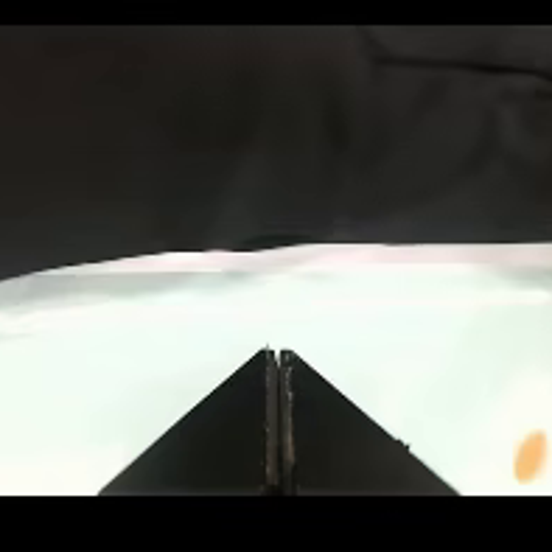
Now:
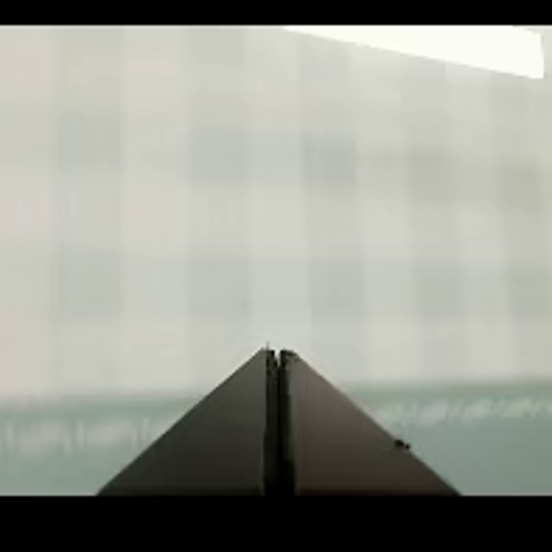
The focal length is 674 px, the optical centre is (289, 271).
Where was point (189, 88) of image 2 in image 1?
out of view
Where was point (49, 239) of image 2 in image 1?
out of view
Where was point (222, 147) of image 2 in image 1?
out of view
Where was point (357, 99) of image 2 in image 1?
out of view
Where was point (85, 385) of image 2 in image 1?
out of view
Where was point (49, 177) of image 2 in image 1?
out of view
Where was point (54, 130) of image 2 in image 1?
out of view
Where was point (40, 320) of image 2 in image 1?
out of view
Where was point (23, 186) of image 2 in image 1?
out of view
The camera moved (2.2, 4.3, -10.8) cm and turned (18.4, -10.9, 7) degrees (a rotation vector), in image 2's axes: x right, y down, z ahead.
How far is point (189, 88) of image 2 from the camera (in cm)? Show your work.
In image 1: out of view, so can't triangulate
Depth ~ 41.0 cm
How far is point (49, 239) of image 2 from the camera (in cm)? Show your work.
In image 1: out of view, so can't triangulate
Depth ~ 36.6 cm
